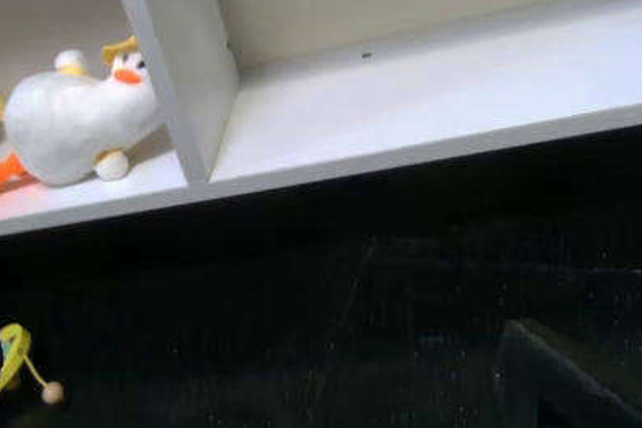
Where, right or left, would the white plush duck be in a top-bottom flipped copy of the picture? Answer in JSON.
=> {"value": "left"}
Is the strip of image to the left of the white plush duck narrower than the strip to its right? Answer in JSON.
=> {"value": "yes"}
